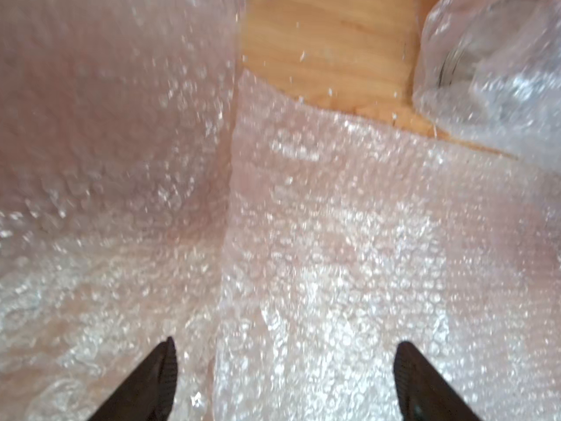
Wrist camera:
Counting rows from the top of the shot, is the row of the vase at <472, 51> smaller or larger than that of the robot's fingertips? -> smaller
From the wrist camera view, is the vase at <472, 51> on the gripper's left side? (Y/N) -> N
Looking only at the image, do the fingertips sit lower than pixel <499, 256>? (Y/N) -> Y
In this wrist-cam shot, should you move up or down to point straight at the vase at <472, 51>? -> up
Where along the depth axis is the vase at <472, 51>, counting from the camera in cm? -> 22.1
